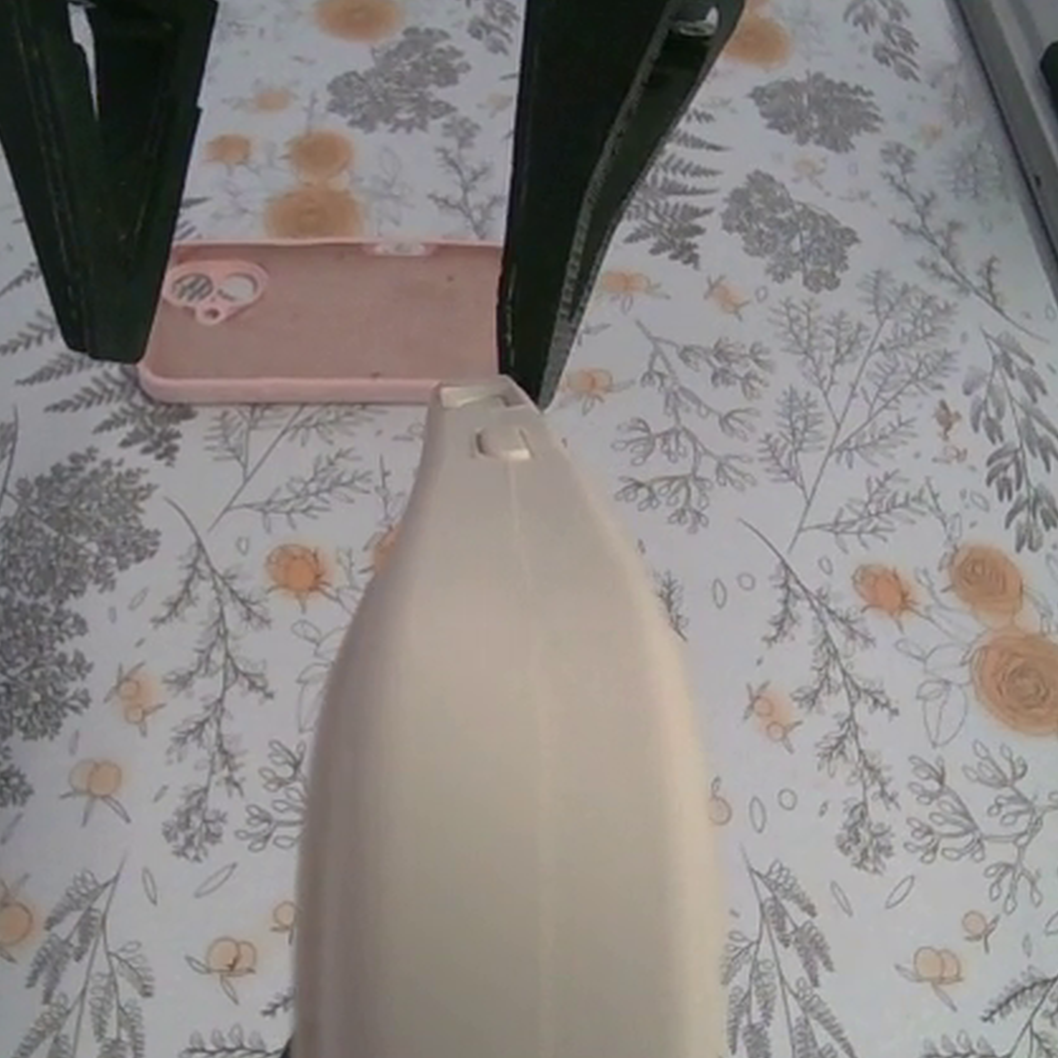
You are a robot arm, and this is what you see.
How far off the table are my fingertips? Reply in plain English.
The tips are 0.222 m up.

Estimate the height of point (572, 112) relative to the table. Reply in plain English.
It's 0.230 m up.

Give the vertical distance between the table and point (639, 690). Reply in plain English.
It's 0.260 m up.

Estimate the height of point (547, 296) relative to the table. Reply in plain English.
It's 0.208 m up.

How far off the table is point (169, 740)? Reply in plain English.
It's 0.000 m up.

